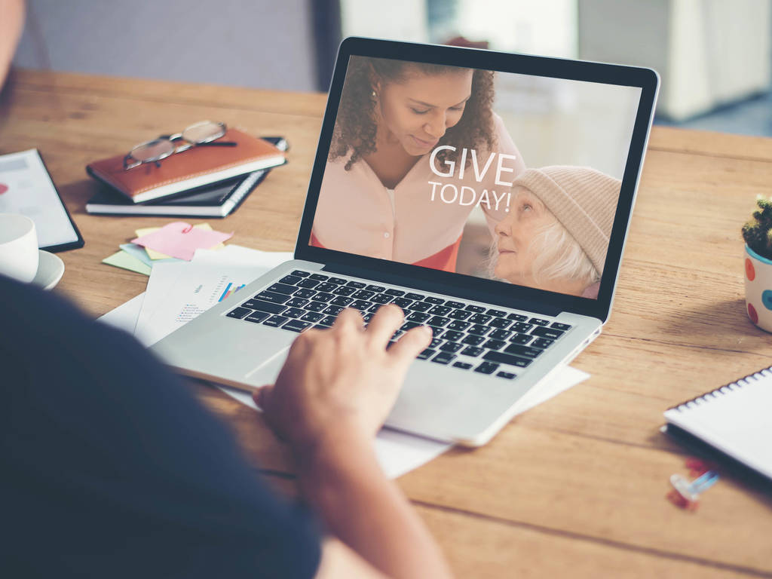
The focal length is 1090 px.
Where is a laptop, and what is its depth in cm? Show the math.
Position in the image: (449, 227)
Endpoints: (233, 385), (654, 72)
Size in pixels = √((654 − 233)² + (385 − 72)²) = 525 px
Actual size ≈ 43.7 cm
Depth = focal length × actual size ÷ size in pixels = 1090 × 43.7 ÷ 525 = 90.7 cm
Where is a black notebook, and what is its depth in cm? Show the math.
Position in the image: (189, 201)
Endpoints: (89, 212), (286, 149)
Size in pixels = √((286 − 89)² + (212 − 149)²) = 207 px
Actual size ≈ 21.6 cm
Depth = focal length × actual size ÷ size in pixels = 1090 × 21.6 ÷ 207 = 113.7 cm
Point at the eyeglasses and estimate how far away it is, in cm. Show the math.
Position in the image: (170, 147)
Endpoints: (124, 160), (226, 128)
Size in pixels = √((226 − 124)² + (160 − 128)²) = 107 px
Actual size ≈ 11.9 cm
Depth = focal length × actual size ÷ size in pixels = 1090 × 11.9 ÷ 107 = 121.2 cm
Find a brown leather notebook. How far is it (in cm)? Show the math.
Position in the image: (188, 167)
Endpoints: (89, 173), (283, 152)
Size in pixels = √((283 − 89)² + (173 − 152)²) = 195 px
Actual size ≈ 21.0 cm
Depth = focal length × actual size ÷ size in pixels = 1090 × 21.0 ÷ 195 = 117.4 cm
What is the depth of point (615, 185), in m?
0.882
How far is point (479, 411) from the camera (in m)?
0.782
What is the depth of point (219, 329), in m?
0.883
